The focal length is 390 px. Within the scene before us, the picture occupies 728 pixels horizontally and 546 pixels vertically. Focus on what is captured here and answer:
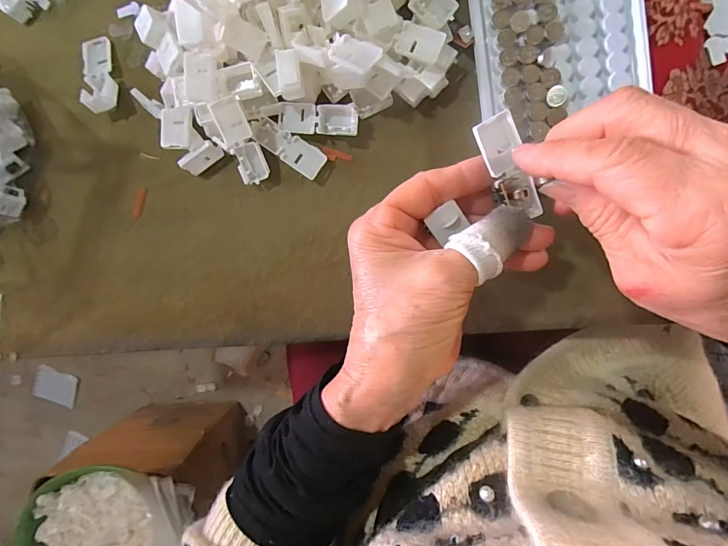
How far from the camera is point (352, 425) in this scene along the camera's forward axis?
204mm

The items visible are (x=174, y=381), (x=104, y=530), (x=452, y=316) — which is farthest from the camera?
(x=174, y=381)

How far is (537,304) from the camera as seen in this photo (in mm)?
266

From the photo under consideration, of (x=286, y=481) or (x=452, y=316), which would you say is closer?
(x=452, y=316)

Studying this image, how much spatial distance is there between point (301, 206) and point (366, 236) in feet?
0.335

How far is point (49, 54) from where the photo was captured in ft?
1.008

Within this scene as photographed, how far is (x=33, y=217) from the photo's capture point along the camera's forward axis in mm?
306

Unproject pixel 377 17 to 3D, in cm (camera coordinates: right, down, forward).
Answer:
(0.8, -15.5, 23.2)

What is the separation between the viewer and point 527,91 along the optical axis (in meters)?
0.231

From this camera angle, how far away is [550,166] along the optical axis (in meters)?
0.160

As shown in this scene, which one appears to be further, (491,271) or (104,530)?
(104,530)

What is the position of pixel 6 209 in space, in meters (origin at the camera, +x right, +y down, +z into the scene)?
(-0.280, -0.050, 0.303)

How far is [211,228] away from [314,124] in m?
0.108

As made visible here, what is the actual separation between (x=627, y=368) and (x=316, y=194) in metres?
0.290

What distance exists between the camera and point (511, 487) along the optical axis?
0.631 ft

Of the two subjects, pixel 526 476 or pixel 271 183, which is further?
pixel 271 183

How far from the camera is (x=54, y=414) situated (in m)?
1.240

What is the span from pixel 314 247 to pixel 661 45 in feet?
0.815

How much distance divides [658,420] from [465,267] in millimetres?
217

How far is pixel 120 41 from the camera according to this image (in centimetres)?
29.4

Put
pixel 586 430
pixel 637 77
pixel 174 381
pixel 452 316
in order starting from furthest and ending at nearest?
1. pixel 174 381
2. pixel 637 77
3. pixel 586 430
4. pixel 452 316

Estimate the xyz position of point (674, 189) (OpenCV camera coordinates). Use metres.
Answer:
(0.103, -0.028, 0.128)

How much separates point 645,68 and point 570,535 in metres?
0.249
